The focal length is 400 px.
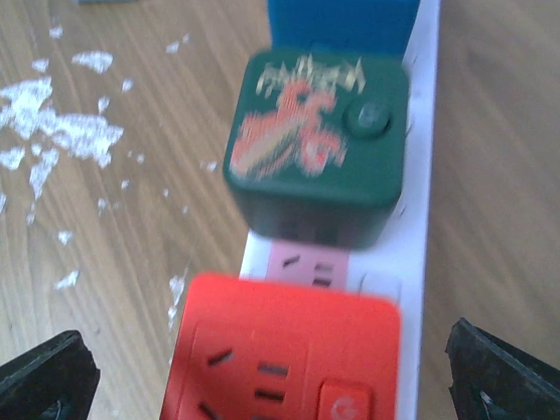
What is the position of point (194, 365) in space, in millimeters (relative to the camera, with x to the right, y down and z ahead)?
(-23, 41, 103)

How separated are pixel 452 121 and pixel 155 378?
0.208 metres

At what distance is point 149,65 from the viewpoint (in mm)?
248

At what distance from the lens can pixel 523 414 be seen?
0.069m

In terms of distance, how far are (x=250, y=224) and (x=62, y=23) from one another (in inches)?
8.60

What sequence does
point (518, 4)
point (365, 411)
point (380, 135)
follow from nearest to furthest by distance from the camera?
1. point (365, 411)
2. point (380, 135)
3. point (518, 4)

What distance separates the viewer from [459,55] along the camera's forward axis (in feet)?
0.789

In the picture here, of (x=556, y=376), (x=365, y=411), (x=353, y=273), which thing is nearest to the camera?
(x=556, y=376)

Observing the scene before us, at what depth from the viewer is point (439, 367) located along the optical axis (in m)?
0.182

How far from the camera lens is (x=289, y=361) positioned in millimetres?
102

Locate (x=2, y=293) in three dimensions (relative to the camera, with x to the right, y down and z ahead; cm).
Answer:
(-14.6, 4.4, 20.1)

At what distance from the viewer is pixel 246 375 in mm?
101

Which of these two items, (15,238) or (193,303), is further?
(15,238)

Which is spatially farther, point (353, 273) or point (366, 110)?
point (353, 273)

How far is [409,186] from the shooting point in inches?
7.10

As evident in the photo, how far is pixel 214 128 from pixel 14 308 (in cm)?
14.4

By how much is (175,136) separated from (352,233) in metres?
0.132

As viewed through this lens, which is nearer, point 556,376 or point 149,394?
point 556,376

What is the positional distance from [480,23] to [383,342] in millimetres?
231

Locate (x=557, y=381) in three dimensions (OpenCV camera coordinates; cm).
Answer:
(4.6, 2.9, 6.6)

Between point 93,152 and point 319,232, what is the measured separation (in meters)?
0.153

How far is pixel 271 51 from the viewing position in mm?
137

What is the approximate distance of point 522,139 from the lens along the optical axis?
22.0 centimetres
